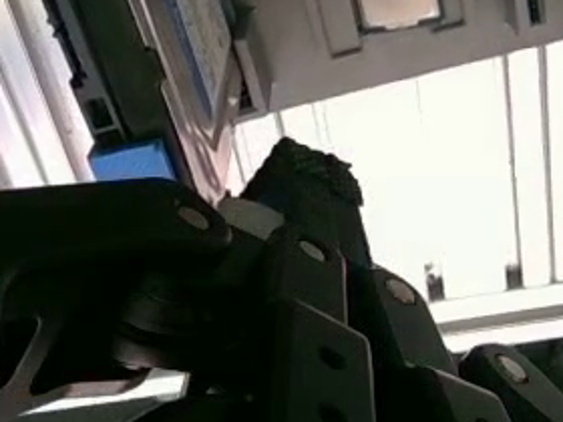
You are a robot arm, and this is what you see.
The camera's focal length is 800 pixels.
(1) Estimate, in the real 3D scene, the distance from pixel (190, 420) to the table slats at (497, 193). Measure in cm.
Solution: 32.5 centimeters
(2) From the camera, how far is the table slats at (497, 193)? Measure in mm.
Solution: 389 millimeters
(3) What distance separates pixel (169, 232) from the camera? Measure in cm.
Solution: 11.0 centimeters
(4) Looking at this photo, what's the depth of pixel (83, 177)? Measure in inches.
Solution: 15.3 inches
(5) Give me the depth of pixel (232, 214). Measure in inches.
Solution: 5.4 inches
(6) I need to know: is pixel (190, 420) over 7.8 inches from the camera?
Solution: Nope
